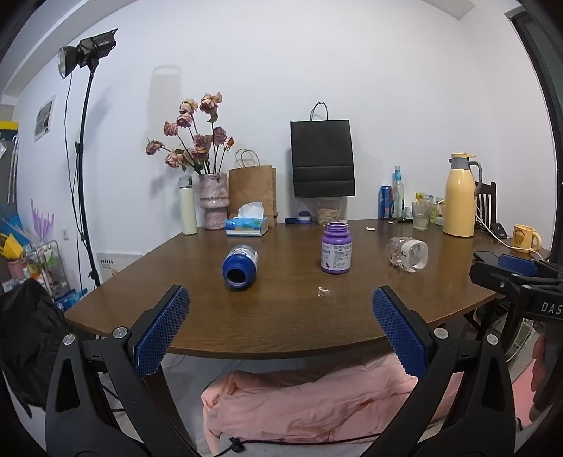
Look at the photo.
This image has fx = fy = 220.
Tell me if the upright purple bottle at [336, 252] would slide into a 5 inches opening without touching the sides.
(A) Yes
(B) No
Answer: A
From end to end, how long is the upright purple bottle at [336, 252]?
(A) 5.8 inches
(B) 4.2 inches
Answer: B
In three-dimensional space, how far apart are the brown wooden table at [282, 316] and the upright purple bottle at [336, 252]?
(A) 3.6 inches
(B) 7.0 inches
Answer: B
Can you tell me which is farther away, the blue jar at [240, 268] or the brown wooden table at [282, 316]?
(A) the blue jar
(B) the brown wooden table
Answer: A
